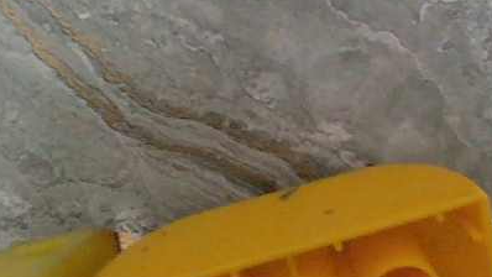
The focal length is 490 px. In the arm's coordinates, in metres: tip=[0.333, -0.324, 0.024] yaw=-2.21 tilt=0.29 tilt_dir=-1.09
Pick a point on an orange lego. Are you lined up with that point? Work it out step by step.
Orange lego: at (367, 266)
Spot straight below the gripper: (321, 251)
Error right in the image ≈ 0.006 m
Error up in the image ≈ 0.006 m, ignoring height (the point only appears below the landing spot because of the viewpoint)
Image right, in the arm's axes = (cos(yaw), sin(yaw)) = (cos(-2.21), sin(-2.21)) = (-0.597, -0.803)
Image up, in the arm's axes = (-sin(yaw), cos(yaw)) = (0.803, -0.597)
Move = error right × image right + error up × image up = 0.006 × (-0.597, -0.803) + 0.006 × (0.803, -0.597) = (0.001, -0.008) m
Target = tip + move = (0.333, -0.324) + (0.001, -0.008) = (0.334, -0.332) m
Distance to move = √(0.001² + (-0.008)²) = 0.008 m
Lined up (within 0.02 m)? 0.008 < 0.02, so yes
